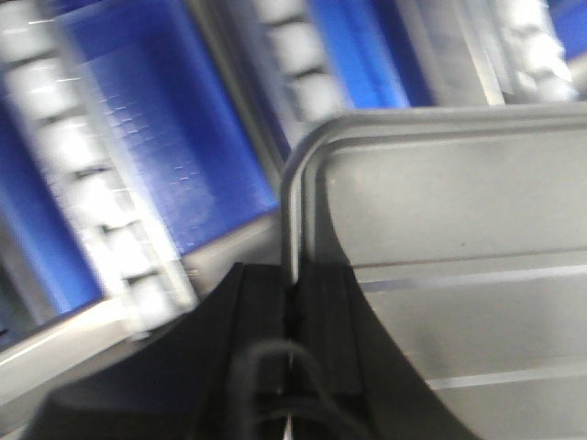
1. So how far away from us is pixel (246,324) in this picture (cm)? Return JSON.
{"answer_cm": 9.2}
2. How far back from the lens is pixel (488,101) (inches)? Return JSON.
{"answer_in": 11.0}
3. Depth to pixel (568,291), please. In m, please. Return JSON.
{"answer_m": 0.141}
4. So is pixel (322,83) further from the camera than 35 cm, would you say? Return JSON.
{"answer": false}
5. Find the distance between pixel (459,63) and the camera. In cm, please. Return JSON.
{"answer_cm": 29.5}
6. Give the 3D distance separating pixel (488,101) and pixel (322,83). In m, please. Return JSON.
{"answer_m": 0.104}
